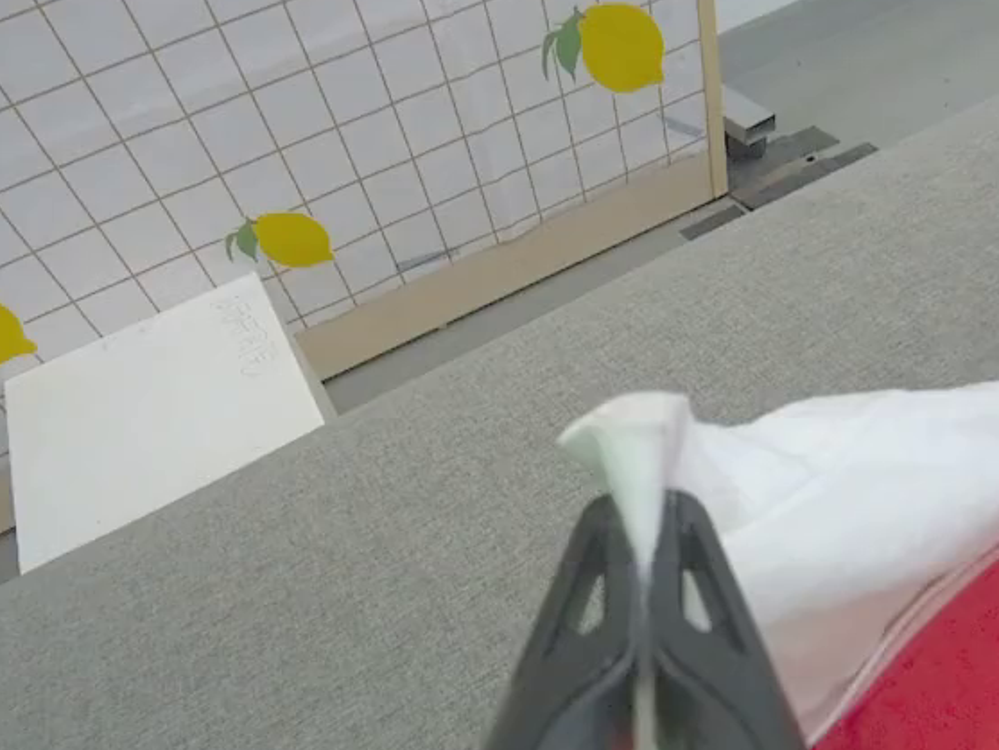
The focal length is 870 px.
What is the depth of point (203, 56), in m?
0.626
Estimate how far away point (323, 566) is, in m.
0.268
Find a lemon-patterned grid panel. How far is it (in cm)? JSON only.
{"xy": [0, 115], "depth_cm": 58.7}
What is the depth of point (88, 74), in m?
0.597
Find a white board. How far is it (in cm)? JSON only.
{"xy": [155, 420], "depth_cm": 64.5}
